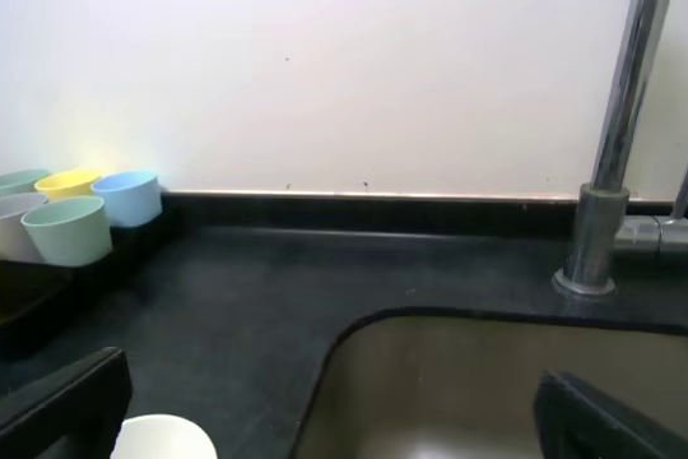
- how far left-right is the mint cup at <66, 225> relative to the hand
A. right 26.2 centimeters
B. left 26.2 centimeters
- B.
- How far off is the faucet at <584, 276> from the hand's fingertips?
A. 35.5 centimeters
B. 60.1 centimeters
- A.
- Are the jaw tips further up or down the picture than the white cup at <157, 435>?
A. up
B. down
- A.
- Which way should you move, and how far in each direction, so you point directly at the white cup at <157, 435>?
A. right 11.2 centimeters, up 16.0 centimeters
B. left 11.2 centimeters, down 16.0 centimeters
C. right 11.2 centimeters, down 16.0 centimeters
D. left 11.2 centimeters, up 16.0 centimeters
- B.
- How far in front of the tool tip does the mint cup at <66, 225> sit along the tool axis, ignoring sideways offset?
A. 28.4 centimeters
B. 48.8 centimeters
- A.
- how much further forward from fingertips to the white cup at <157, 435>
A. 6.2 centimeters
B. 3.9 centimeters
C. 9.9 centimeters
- C.
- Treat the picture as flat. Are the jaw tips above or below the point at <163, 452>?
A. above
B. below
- A.
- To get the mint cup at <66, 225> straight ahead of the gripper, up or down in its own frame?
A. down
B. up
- A.
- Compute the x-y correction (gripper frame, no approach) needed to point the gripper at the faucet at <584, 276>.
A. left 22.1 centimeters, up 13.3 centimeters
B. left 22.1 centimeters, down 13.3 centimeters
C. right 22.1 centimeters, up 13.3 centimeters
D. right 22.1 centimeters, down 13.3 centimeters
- D.
